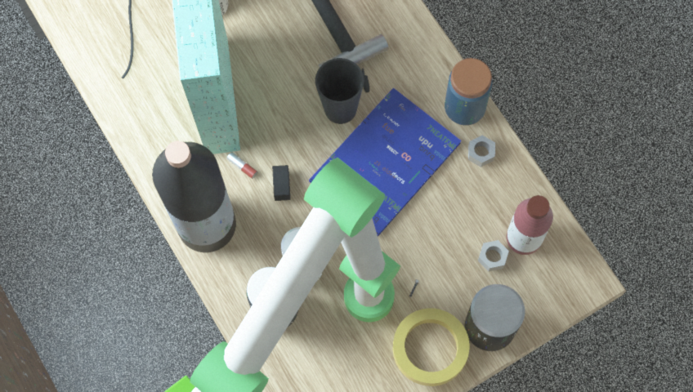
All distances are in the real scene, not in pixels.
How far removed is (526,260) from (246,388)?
67.8 centimetres

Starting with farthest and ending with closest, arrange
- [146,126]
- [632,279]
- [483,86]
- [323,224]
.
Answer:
[632,279] → [146,126] → [483,86] → [323,224]

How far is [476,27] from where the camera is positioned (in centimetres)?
262.5

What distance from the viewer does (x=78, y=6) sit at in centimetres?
195.2

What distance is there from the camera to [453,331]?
1760 mm

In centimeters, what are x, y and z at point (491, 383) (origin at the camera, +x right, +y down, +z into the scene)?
(28.1, 36.3, 238.8)

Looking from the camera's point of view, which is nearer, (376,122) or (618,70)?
(376,122)

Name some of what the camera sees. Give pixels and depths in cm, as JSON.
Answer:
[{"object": "can", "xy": [494, 317], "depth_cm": 167.6}, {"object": "nut", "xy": [485, 144], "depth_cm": 185.8}]

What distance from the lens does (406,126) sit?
187.0 cm

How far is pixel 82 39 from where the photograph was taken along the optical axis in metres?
1.934

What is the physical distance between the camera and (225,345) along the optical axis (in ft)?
4.204

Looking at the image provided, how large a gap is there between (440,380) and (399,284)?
156 millimetres

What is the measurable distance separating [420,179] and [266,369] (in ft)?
1.188

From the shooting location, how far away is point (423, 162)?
1.852m

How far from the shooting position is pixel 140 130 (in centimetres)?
188.5

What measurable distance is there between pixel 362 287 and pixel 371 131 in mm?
329

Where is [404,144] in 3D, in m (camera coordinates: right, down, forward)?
(0.087, -0.078, 1.862)

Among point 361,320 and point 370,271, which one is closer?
point 370,271
